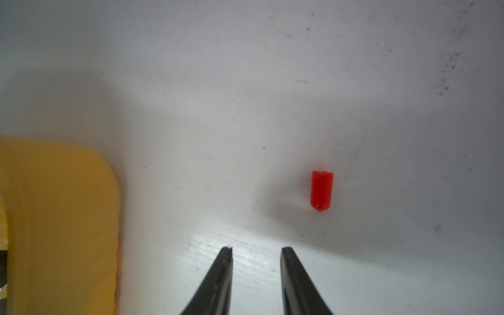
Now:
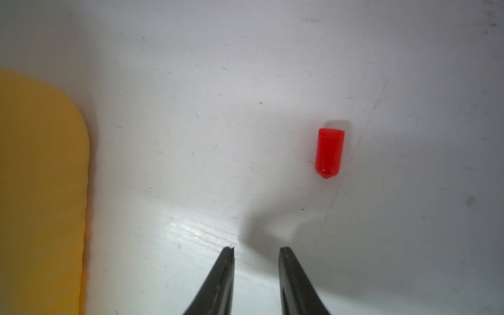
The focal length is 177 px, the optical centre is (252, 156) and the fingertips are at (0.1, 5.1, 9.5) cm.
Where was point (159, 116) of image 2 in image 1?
[178, 158]
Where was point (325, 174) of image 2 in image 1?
[319, 208]
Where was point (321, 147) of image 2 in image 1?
[314, 186]
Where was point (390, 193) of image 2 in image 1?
[373, 222]
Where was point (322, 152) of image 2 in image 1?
[315, 190]
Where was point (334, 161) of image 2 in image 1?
[326, 198]
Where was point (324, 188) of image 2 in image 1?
[319, 218]
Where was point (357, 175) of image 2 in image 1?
[345, 207]
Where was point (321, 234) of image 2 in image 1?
[318, 256]
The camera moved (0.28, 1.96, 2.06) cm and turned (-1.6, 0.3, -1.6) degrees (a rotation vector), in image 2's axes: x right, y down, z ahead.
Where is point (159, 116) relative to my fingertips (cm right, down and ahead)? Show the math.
In image 1: (178, 158)
Lens distortion: small
Corrected for the turn = (178, 158) rotated by (1.6, -0.3, 1.6) degrees = (177, 151)
Disparity in y = 151 - 116 = 35 px
Pixels from centre = 151 - 156 = -5 px
Depth = (focal length * move down - pixels from centre * move ahead) / disparity = (177 * 1.96 - (-5) * 2.06) / 35 = (346.92 - (-10.3)) / 35 = 357.22 / 35 = 10.2 cm
Right of the camera ~ -5.4 cm
Down from the camera ~ -2.1 cm
From the fingertips = (right, down, depth) - fingertips = (-5.4, -2.1, 10.2) - (0.1, 5.1, 9.5) = (-5.5, -7.2, 0.7) cm
Between the fingers? no
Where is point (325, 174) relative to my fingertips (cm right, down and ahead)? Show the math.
In image 1: (319, 208)
Lens distortion: small, but non-square pixels can throw off triangulation
Depth ~ 9.0 cm
Right of the camera = (x - centre x) * depth / focal length = (325 - 252) * 9.0 / 177 = 3.7 cm
Down from the camera = (y - centre y) * depth / focal length = (174 - 156) * 9.0 / 177 = 0.9 cm
From the fingertips = (right, down, depth) - fingertips = (3.7, 0.9, 9.0) - (0.1, 5.1, 9.5) = (3.6, -4.2, -0.5) cm
Between the fingers? no
